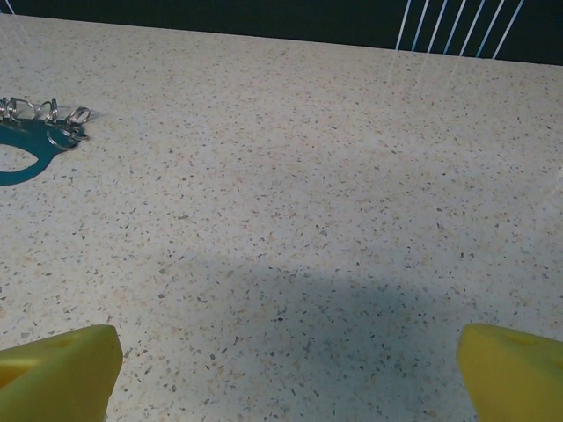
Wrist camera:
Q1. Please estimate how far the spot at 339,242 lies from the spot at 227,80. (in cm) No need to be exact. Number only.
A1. 22

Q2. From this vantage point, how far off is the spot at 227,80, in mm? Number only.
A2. 360

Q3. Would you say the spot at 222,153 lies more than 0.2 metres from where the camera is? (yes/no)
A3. yes

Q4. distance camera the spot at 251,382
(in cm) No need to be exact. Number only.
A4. 18

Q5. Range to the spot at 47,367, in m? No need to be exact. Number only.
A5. 0.07

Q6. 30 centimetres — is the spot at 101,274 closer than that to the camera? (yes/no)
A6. yes

